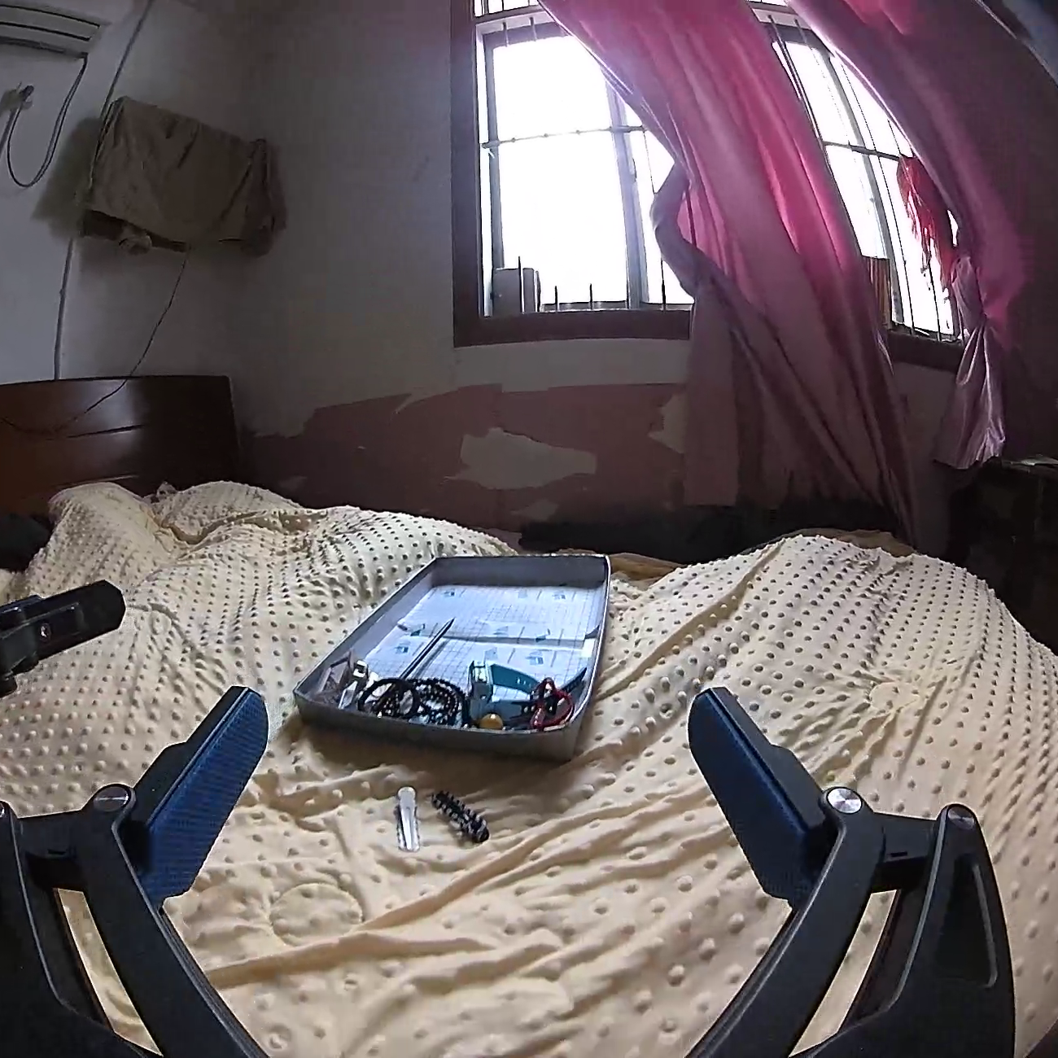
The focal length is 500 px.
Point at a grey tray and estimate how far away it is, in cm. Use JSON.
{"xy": [480, 592], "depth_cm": 65.1}
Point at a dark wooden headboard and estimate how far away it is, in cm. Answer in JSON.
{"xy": [87, 424], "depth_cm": 107.3}
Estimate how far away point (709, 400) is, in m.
1.068
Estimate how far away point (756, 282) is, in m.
0.954
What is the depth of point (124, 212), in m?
0.950
